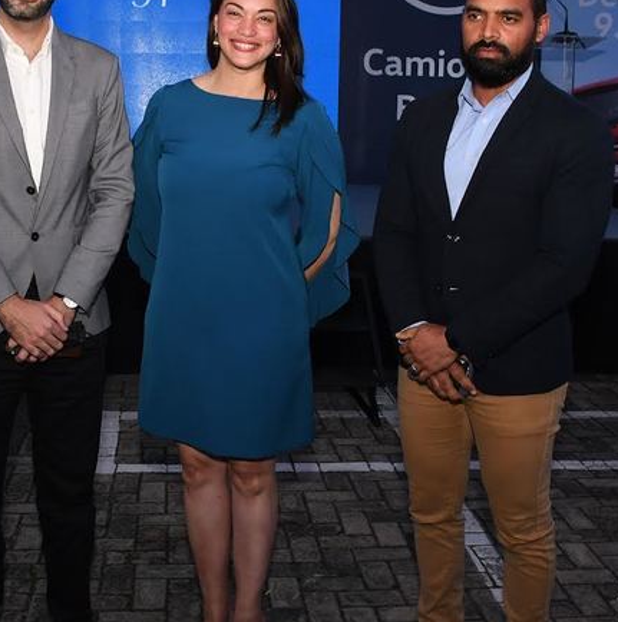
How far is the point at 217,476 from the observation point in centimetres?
301

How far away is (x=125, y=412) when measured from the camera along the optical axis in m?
6.05

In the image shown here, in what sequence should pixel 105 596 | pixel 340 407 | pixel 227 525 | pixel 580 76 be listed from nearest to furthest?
pixel 227 525
pixel 105 596
pixel 340 407
pixel 580 76

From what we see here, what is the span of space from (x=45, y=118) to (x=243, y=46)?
22.5 inches

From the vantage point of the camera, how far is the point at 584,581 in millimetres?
4013

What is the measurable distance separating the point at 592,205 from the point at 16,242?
1.50m

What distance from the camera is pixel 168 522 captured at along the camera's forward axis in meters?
4.45

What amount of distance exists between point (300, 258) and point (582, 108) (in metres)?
0.88

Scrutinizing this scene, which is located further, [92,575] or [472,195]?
[92,575]

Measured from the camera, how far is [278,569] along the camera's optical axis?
13.2 feet

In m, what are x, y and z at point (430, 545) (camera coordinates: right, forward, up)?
(0.36, 3.10, -0.70)

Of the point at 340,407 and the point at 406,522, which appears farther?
the point at 340,407

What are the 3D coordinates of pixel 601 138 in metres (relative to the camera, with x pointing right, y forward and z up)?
(0.74, 2.63, 0.44)

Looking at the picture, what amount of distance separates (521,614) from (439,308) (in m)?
0.88

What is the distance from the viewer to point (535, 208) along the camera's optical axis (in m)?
2.65

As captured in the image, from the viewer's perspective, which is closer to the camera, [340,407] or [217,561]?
[217,561]

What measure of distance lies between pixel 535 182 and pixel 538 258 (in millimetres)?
192

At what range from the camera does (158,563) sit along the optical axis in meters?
4.04

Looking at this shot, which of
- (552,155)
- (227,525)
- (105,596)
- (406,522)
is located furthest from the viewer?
(406,522)

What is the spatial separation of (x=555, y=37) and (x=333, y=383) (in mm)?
6224

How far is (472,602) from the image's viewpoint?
3.80 meters

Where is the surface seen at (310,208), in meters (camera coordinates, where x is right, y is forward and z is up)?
(0.00, 2.93, 0.29)

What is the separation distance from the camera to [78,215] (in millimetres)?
2825
